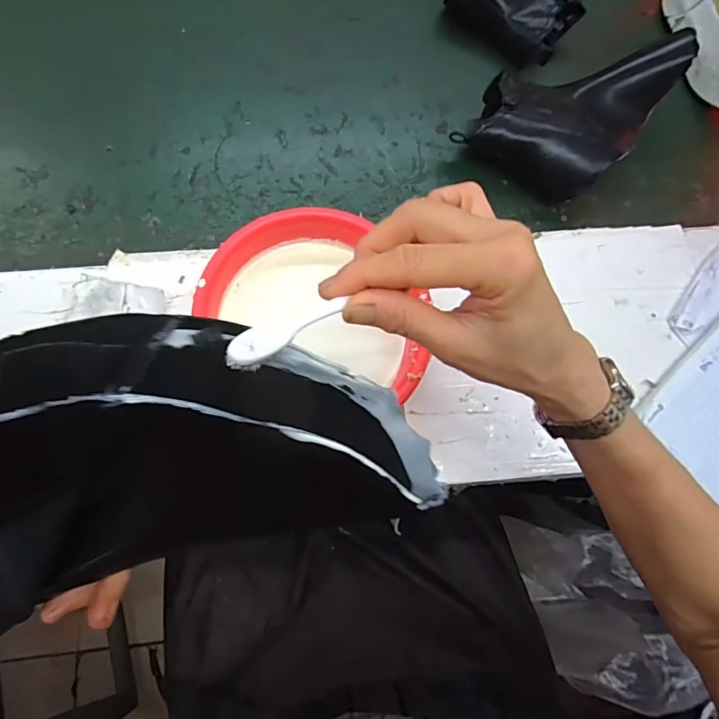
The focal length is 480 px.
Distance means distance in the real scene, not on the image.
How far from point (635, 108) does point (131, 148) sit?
0.579 meters

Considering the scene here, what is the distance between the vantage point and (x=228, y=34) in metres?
0.574

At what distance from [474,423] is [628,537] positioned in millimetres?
158

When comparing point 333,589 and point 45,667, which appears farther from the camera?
point 45,667

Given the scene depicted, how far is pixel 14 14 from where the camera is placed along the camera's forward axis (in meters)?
0.531

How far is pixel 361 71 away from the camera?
22.73 inches

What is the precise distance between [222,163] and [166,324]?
15.55 inches

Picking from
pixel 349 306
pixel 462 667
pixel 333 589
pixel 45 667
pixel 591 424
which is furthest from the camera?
pixel 45 667

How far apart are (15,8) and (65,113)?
0.179m

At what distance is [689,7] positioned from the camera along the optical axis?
62.8 cm

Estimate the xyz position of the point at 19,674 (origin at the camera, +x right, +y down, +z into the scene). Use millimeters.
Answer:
(-720, 660, 990)

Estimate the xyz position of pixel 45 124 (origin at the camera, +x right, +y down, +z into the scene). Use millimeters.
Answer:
(-371, -277, 507)

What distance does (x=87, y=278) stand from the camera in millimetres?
414

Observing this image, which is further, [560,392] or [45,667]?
[45,667]

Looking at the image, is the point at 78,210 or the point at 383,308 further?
the point at 78,210

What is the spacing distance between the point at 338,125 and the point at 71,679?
3.945 ft

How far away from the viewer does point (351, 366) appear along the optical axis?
42.4 cm

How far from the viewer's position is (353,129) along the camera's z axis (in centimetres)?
55.4

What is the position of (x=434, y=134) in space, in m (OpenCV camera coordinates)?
(0.089, -0.274, 0.570)

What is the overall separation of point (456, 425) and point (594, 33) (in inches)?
27.89

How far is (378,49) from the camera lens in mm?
583

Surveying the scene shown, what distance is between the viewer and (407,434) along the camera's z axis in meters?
0.269

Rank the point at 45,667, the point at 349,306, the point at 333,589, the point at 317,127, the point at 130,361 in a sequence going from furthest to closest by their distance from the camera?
the point at 45,667, the point at 317,127, the point at 333,589, the point at 349,306, the point at 130,361
